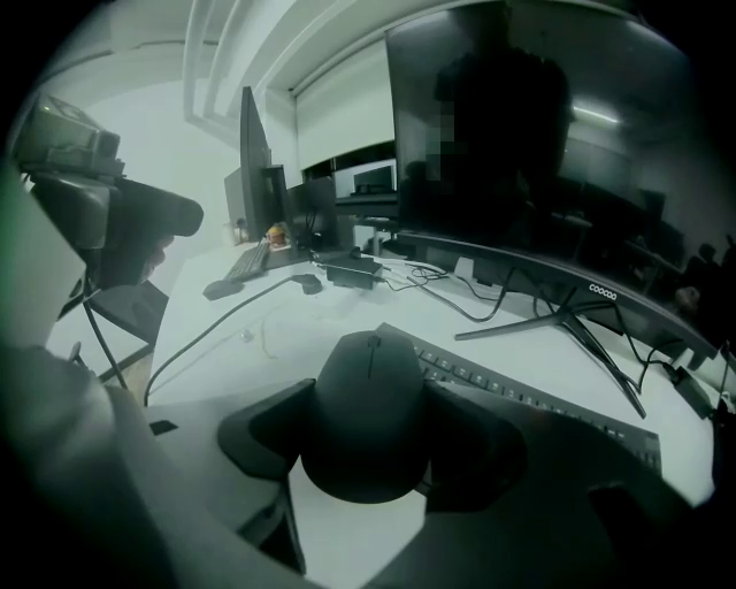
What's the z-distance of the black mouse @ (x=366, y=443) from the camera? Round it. 3 in
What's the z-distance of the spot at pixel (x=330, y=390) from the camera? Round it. 4 in
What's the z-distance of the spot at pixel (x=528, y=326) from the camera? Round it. 8 in
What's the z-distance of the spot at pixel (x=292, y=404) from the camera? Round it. 3 in
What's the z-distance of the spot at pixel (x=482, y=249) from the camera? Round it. 8 in
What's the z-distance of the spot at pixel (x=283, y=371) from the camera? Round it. 8 in
